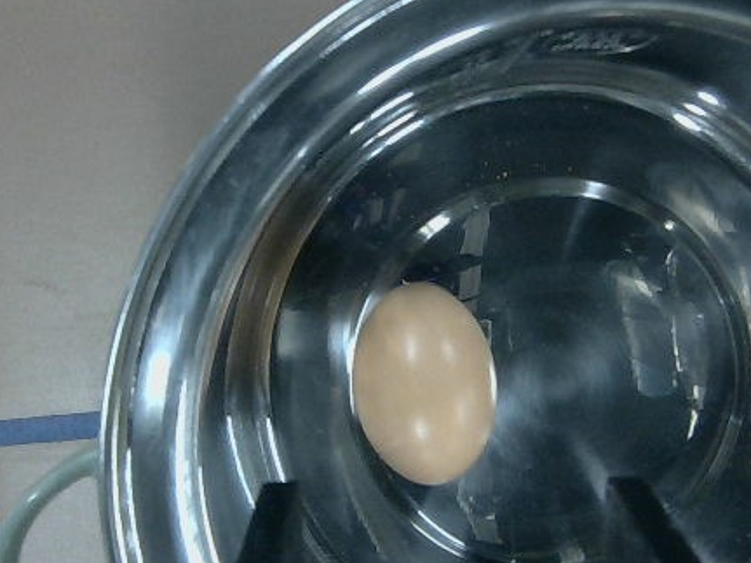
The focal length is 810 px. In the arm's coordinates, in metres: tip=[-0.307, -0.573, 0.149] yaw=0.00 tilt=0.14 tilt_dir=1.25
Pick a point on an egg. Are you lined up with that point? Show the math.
Egg: at (424, 372)
Going straight down, the gripper lands at: (419, 430)
Gap right in the image ~ 0.002 m
Gap up in the image ~ 0.017 m
Image right, in the arm's axes = (cos(yaw), sin(yaw)) = (cos(0.00), sin(0.00)) = (1.000, 0.000)
Image up, in the arm's axes = (-sin(yaw), cos(yaw)) = (0.000, 1.000)
Move = gap right * image right + gap up * image up = 0.002 * (1.000, 0.000) + 0.017 * (0.000, 1.000) = (0.002, 0.017) m
Target = tip + move = (-0.307, -0.573) + (0.002, 0.017) = (-0.305, -0.556) m
Distance to move = sqrt(0.002**2 + 0.017**2) = 0.017 m
Lined up (within 0.02 m)? 0.017 < 0.02, so yes
